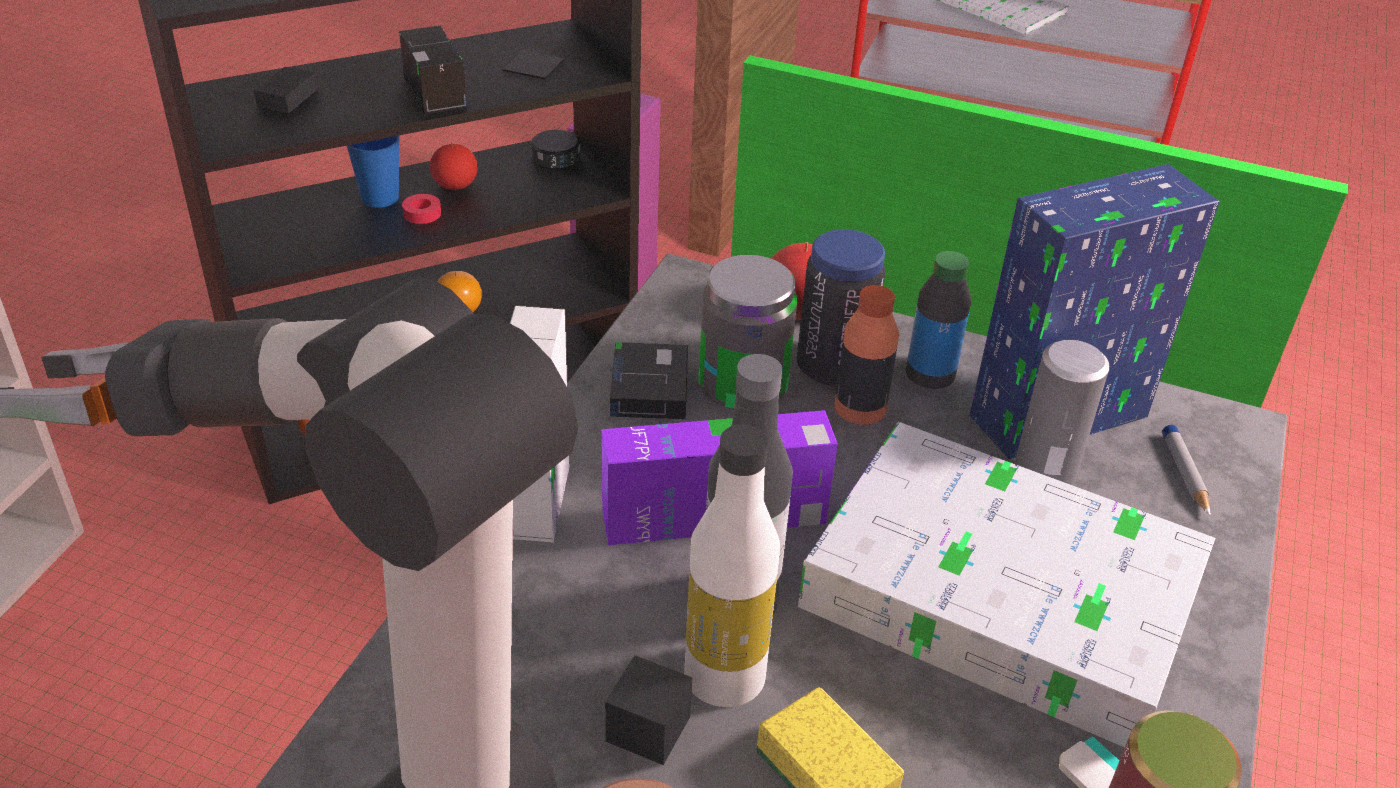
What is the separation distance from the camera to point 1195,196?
3.584 feet

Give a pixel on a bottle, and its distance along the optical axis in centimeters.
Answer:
(732,577), 88.2 centimeters

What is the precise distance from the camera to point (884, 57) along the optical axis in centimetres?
303.9

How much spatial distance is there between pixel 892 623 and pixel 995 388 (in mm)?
274

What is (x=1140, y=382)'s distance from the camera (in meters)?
1.20

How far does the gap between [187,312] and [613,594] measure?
1.96 meters

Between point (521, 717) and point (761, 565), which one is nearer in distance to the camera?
point (761, 565)

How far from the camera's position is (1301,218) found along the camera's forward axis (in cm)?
138.2

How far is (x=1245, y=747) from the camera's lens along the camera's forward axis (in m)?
0.96

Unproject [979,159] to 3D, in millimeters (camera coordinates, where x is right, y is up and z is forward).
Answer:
(307, 258, 1480)

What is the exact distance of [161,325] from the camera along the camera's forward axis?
81.1 centimetres

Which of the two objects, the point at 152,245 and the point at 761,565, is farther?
the point at 152,245

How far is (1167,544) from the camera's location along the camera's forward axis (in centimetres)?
103.9

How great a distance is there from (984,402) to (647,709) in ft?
1.50

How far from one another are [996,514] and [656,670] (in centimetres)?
30.5

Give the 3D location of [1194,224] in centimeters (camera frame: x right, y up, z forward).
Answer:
(40.1, 13.8, 109.4)

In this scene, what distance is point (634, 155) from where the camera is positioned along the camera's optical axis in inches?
87.50

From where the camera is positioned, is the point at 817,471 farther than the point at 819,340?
No
